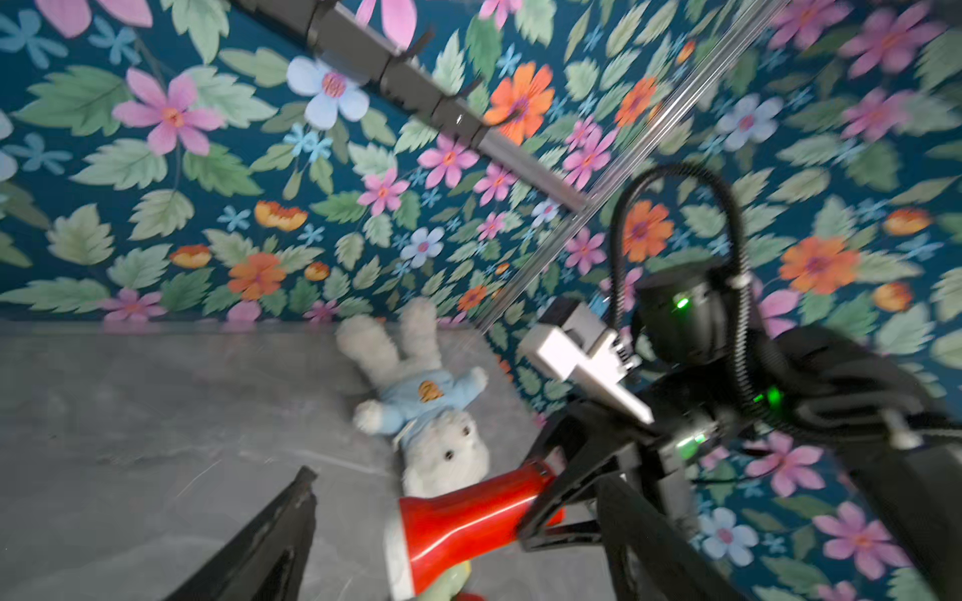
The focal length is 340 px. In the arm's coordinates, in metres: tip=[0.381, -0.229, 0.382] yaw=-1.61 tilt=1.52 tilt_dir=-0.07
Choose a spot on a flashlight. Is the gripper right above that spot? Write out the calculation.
Flashlight: pixel (457, 525)
Spot straight below the gripper: below the image
Gap right in the image ≈ 0.053 m
Gap up in the image ≈ 0.044 m
Image right, in the arm's axes = (cos(yaw), sin(yaw)) = (cos(-1.61), sin(-1.61)) = (-0.039, -0.999)
Image up, in the arm's axes = (-sin(yaw), cos(yaw)) = (0.999, -0.039)
Move = gap right × image right + gap up × image up = 0.053 × (-0.039, -0.999) + 0.044 × (0.999, -0.039) = (0.042, -0.055) m
New position = tip + move = (0.381, -0.229) + (0.042, -0.055) = (0.423, -0.284) m
Distance to move = √(0.042² + (-0.055)²) = 0.069 m
Lined up (within 0.02 m)? 0.069 ≥ 0.02, so no
